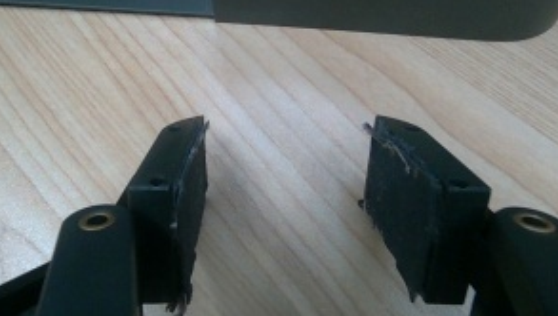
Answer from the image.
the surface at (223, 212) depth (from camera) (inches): 4
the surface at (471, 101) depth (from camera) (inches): 5
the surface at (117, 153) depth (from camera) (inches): 5
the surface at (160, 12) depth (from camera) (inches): 6
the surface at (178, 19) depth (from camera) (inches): 6
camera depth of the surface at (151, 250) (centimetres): 6
